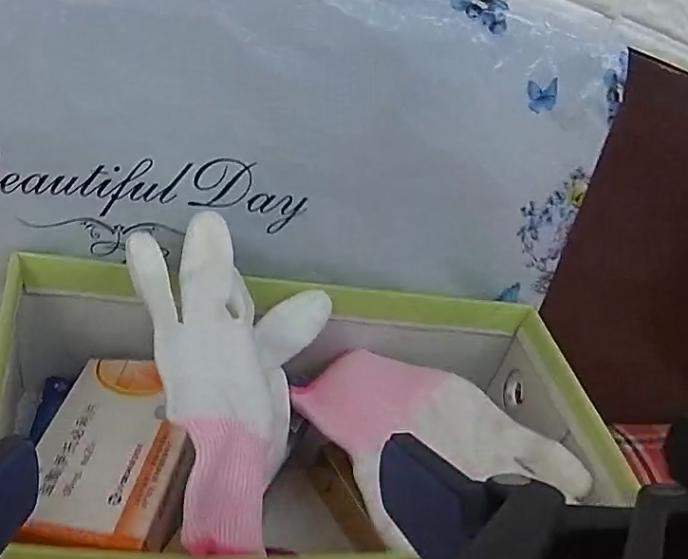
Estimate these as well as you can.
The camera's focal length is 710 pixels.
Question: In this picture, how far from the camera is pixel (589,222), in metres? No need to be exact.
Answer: 0.38 m

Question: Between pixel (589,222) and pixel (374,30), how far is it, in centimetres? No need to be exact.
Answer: 17 cm

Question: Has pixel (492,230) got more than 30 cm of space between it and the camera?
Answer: yes

